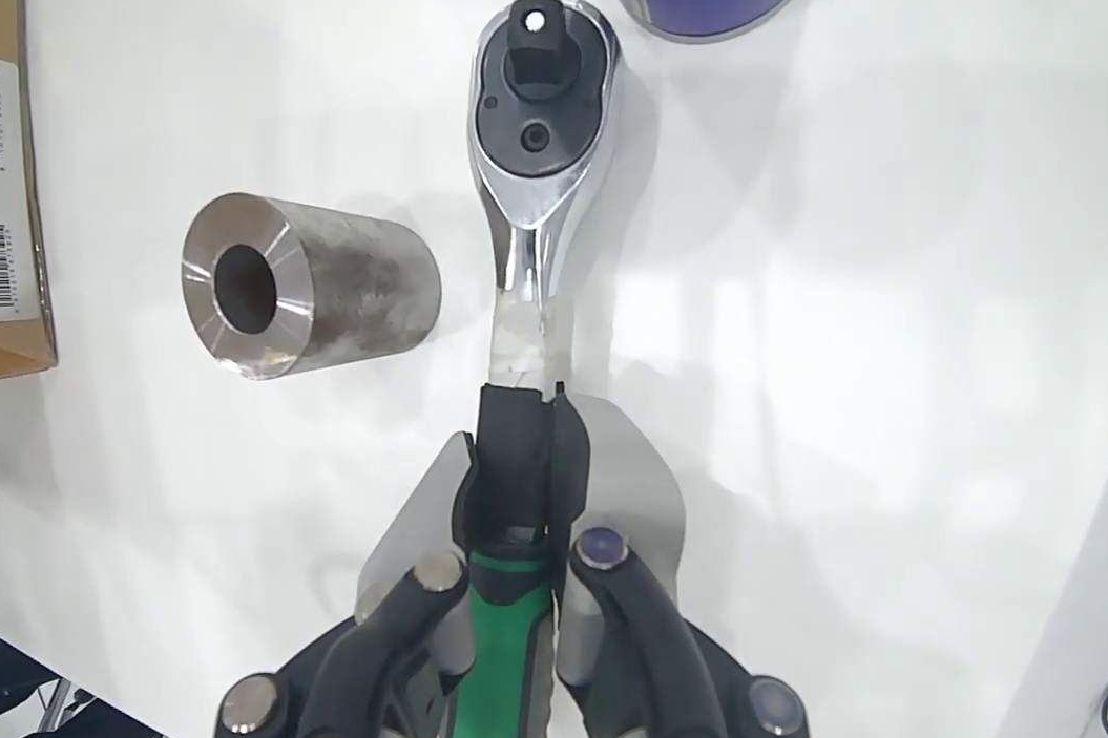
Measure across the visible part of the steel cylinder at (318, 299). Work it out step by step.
Physical size ≈ 6.1 cm
Edge pixels: (181, 274), (435, 321)
Size in the image = √((435 − 181)² + (321 − 274)²) = 258 px
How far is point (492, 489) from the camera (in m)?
0.112
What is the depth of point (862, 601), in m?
0.126
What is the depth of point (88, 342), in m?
0.209
